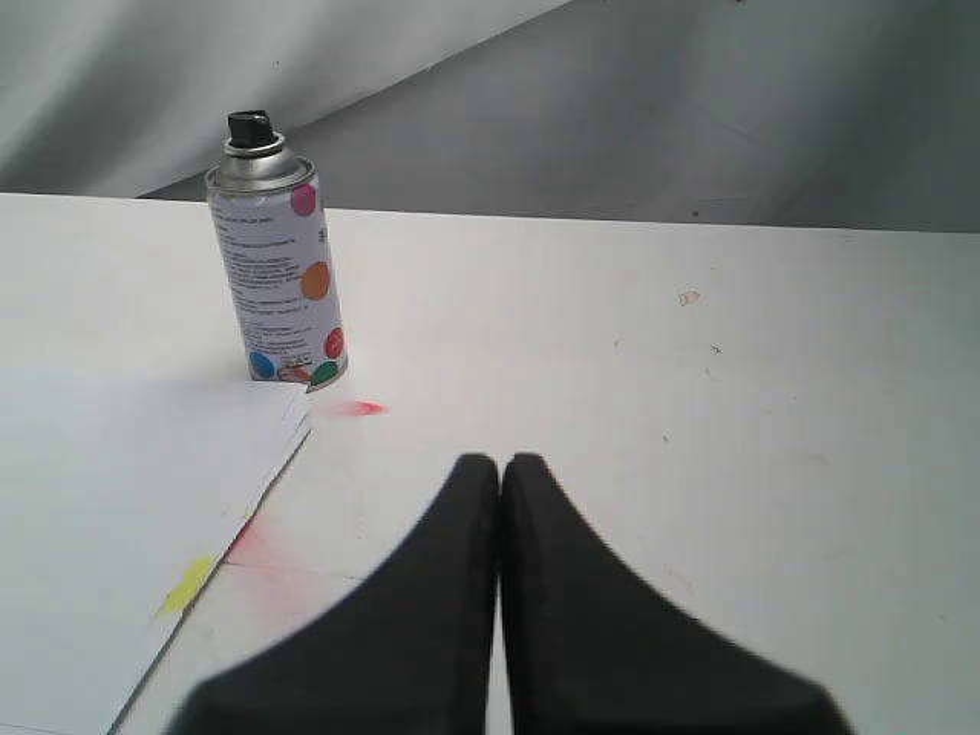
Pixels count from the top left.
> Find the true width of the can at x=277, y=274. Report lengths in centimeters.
5.8 centimeters
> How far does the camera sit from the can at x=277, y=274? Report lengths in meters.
0.422 meters
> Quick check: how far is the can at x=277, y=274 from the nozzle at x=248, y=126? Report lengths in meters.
0.080 meters
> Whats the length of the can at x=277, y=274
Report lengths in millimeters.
161 millimeters
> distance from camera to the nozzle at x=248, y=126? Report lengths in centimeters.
39.5 centimeters
